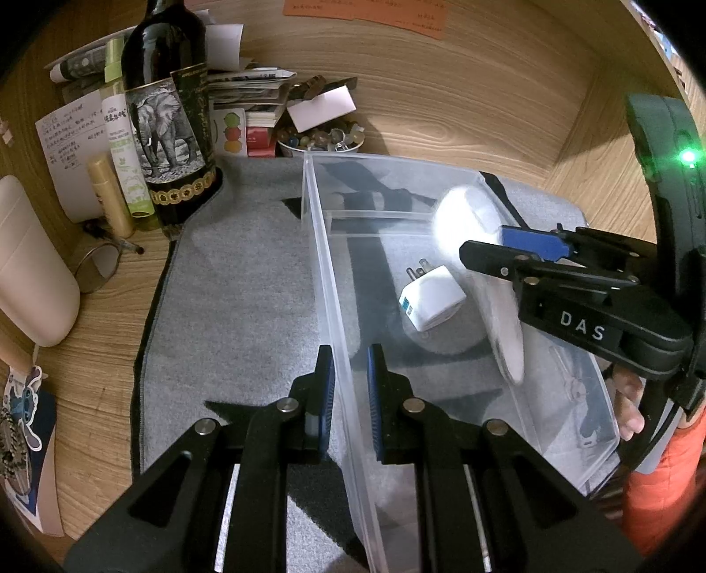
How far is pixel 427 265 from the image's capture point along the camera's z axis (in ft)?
0.753

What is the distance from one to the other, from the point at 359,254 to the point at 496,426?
7.40 inches

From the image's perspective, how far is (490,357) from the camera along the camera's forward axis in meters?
0.193

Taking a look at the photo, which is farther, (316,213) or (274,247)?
(274,247)

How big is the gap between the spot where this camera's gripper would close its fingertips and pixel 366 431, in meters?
0.058

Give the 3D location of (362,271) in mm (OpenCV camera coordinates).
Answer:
(7, -11, 224)

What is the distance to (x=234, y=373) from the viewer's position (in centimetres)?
15.7

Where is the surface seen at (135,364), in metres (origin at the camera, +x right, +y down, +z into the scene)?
(-0.163, 0.059, 0.147)

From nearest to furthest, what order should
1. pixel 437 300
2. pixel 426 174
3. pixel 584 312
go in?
pixel 584 312, pixel 437 300, pixel 426 174

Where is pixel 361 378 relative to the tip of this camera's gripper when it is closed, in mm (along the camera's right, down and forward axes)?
(6, 26, 39)

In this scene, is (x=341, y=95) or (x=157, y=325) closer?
(x=157, y=325)

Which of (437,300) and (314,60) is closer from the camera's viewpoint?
(437,300)

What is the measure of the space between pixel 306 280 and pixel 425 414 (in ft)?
0.511

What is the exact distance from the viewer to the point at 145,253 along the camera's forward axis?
0.213 m

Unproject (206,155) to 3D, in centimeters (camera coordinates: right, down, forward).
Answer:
(-12.4, -11.0, 18.6)

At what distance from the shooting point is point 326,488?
12.3 centimetres

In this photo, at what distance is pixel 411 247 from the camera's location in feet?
0.821

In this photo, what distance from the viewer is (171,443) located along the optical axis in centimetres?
12.0

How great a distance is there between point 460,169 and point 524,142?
31.2 centimetres

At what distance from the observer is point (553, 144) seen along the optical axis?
37.0 centimetres

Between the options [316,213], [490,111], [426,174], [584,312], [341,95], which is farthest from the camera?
[490,111]

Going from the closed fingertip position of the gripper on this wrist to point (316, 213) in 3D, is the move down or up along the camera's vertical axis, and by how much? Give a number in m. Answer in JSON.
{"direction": "up", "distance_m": 0.075}

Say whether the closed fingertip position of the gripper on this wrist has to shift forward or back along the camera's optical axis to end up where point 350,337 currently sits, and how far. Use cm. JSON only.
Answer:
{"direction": "forward", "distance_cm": 5.6}

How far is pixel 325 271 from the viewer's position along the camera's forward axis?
0.404 ft

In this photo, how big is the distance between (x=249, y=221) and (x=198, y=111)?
11.4cm

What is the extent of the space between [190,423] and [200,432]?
10.4cm

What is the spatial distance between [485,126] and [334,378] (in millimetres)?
455
